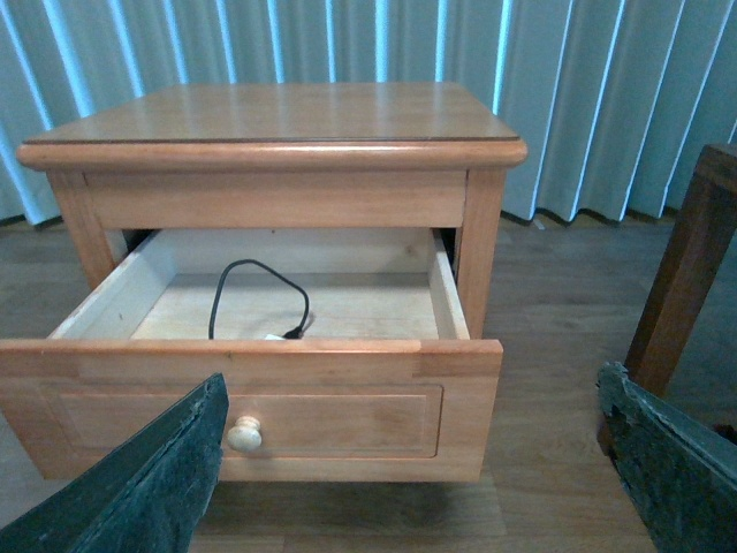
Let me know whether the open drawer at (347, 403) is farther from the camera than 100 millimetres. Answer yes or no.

Yes

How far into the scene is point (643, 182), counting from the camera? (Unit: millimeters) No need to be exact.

1392 millimetres

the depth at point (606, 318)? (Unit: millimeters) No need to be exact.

991 millimetres

